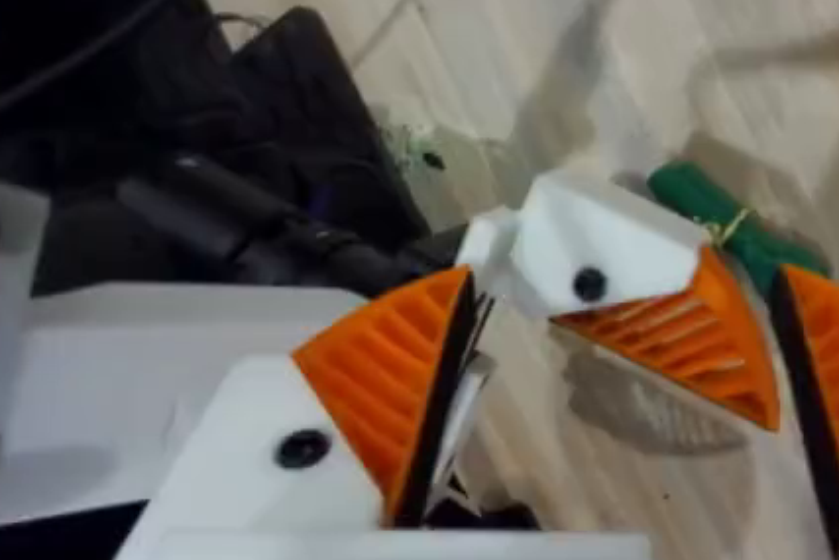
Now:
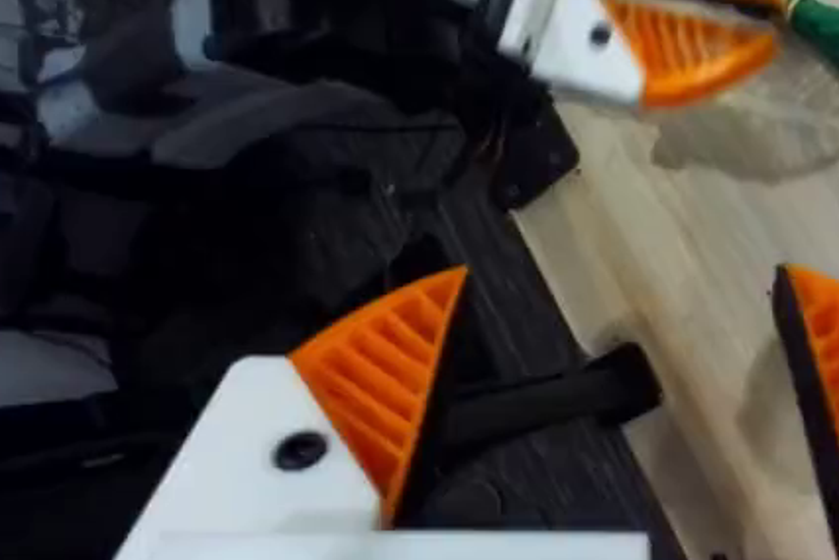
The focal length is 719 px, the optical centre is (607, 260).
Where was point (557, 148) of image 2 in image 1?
hidden
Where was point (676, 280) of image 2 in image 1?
[570, 455]
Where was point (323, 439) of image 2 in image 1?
on the gripper
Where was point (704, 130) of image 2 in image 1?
hidden
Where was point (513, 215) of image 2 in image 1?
hidden
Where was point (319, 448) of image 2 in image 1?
on the gripper
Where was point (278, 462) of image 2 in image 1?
on the gripper
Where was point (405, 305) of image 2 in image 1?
on the gripper
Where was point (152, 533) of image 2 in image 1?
on the gripper
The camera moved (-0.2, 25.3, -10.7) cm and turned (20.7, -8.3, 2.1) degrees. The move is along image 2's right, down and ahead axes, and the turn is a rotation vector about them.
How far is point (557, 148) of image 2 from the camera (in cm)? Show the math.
Same point in image 1: hidden, so can't triangulate
Depth by eye ≈ 51.4 cm
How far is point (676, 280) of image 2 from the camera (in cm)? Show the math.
Same point in image 1: (570, 455)
Lens distortion: small
With the camera's turn undone = (570, 455) rotated by (-20.7, 8.3, -2.1) degrees = (693, 781)
Shift in y = 781 − 280 = 501 px
Pixels from centre = 781 − 260 = 521 px
Depth = (focal length × move down − pixels from centre × move ahead) / shift = (719 × 25.3 − 521 × (-10.7)) / 501 = (18190.7 − (-5574.7)) / 501 = 23765.4 / 501 = 47.4 cm
